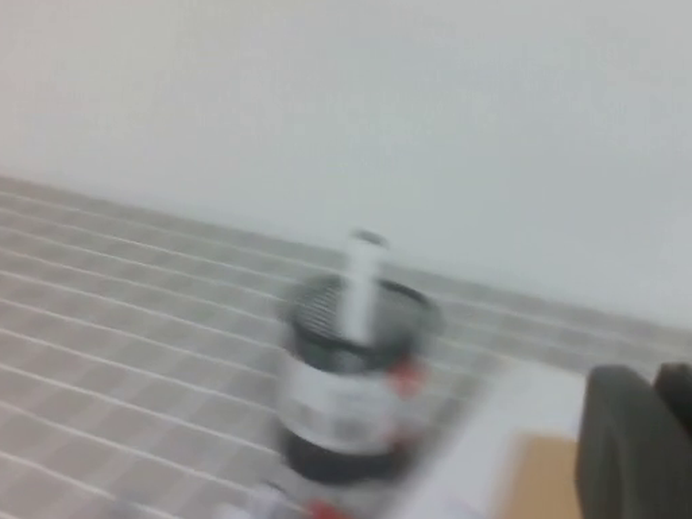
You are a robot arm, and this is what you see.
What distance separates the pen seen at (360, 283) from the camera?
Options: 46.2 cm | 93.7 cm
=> 46.2 cm
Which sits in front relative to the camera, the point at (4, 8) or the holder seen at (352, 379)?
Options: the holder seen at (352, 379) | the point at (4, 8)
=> the holder seen at (352, 379)
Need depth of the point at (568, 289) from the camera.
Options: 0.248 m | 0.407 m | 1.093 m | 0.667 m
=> 0.667 m
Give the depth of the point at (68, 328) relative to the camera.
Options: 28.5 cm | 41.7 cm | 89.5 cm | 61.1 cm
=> 61.1 cm
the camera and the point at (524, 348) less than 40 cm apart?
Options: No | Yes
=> No
